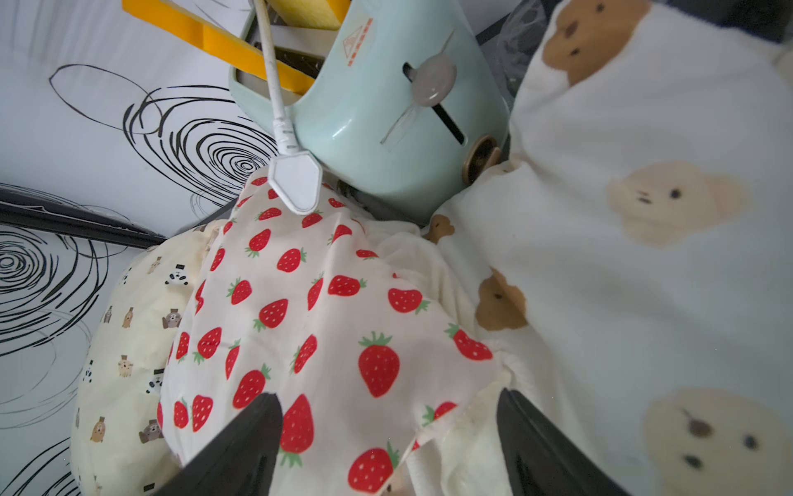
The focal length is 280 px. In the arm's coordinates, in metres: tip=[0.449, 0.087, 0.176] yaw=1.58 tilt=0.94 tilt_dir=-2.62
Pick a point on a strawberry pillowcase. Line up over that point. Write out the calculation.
Strawberry pillowcase: pixel (307, 324)
Spot straight below the gripper: (412, 399)
Offset right in the picture ≈ -0.057 m
Offset up in the picture ≈ 0.028 m
Picture right, in the arm's axes = (cos(yaw), sin(yaw)) = (cos(1.58), sin(1.58)) = (-0.009, 1.000)
Picture up, in the arm's axes = (-sin(yaw), cos(yaw)) = (-1.000, -0.009)
Move = offset right × picture right + offset up × picture up = -0.057 × (-0.009, 1.000) + 0.028 × (-1.000, -0.009) = (-0.027, -0.057) m
Target = tip + move = (0.449, 0.087) + (-0.027, -0.057) = (0.422, 0.030) m
Distance to move = √((-0.027)² + (-0.057)²) = 0.063 m
Lined up to begin with (within 0.02 m)? 0.063 ≥ 0.02, so no
